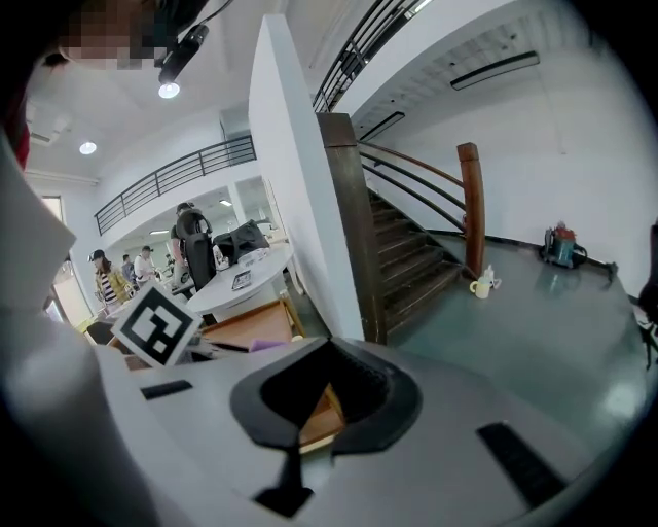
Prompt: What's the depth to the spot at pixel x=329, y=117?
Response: 45.0 centimeters

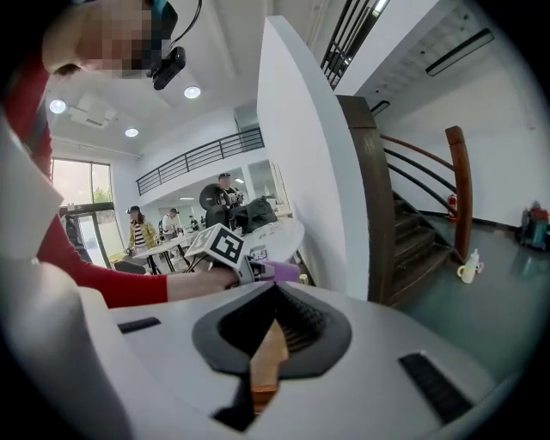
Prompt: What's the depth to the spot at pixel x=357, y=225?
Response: 41.1 centimeters

